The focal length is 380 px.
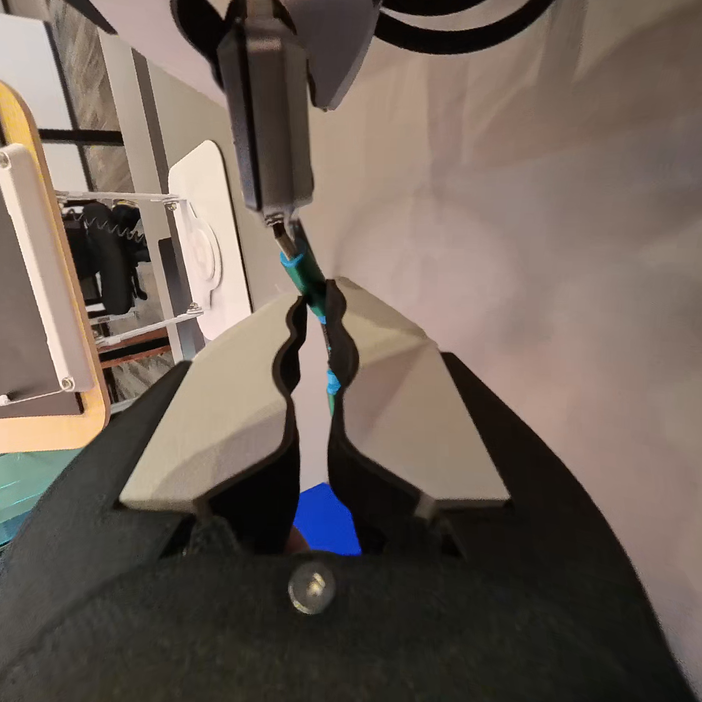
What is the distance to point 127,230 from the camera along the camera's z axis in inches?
58.69

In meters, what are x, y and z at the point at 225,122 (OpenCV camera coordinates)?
(-0.121, -0.218, 0.338)

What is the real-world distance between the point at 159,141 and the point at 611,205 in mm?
515

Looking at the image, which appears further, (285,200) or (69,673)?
(285,200)

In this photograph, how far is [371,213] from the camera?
0.246 m

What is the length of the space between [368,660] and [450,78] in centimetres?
22.2

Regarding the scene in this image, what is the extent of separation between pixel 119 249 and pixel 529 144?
1792 millimetres

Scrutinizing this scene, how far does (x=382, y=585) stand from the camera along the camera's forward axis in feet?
0.171

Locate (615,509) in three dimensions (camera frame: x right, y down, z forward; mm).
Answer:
(120, 72, 196)

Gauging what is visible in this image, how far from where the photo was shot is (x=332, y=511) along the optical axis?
0.348 m

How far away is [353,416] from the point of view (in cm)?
8.0

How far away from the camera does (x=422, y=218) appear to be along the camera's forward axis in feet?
0.721

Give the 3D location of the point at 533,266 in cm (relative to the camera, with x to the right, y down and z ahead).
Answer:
(8.4, -4.1, 18.6)

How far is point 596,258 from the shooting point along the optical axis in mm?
167

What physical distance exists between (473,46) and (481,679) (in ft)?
0.551

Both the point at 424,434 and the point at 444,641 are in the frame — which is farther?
the point at 424,434

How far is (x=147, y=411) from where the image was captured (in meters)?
0.077

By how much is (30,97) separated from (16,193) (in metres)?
4.723

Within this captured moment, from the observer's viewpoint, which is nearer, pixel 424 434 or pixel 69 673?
pixel 69 673

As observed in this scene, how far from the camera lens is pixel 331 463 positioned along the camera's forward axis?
0.081 metres
